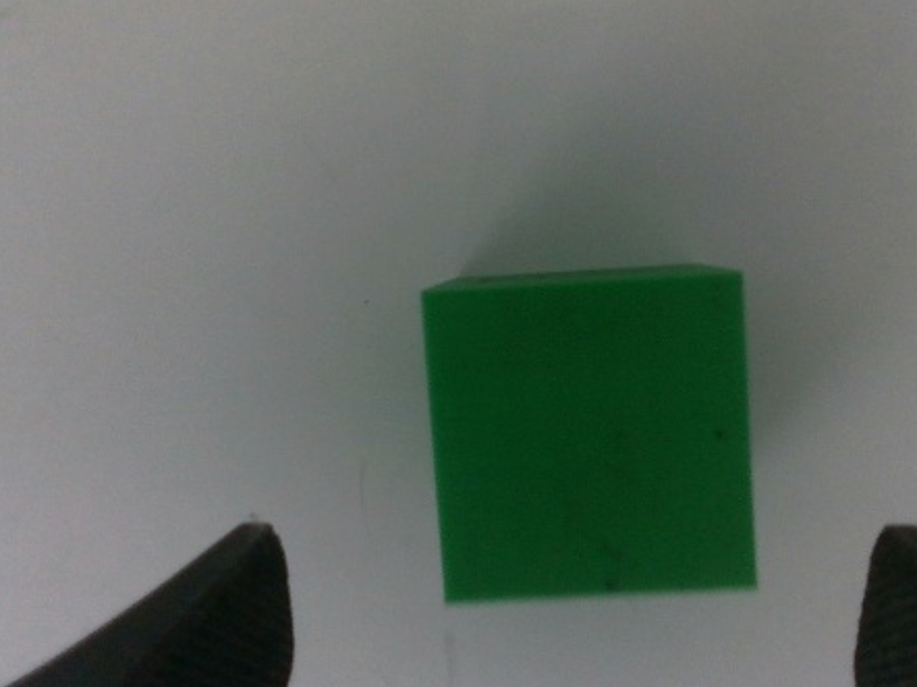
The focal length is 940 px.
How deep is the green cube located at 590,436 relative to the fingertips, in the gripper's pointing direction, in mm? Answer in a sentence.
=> The gripper's remaining advance to be level with the green cube located at 590,436 is 33 mm.
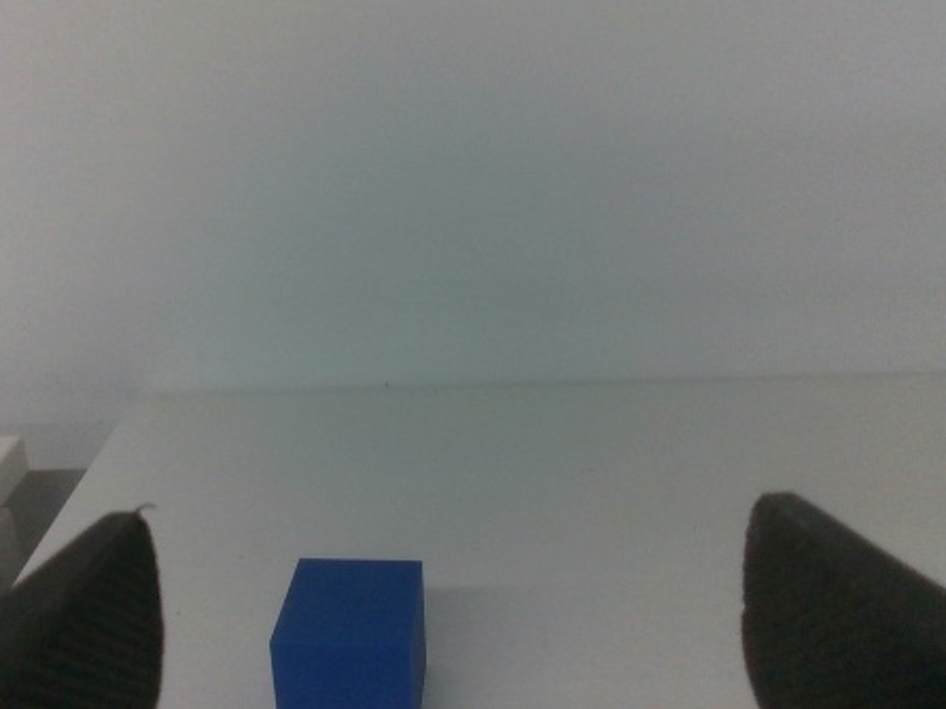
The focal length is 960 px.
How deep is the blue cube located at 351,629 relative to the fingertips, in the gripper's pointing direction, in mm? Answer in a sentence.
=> The gripper's remaining advance to be level with the blue cube located at 351,629 is 176 mm.
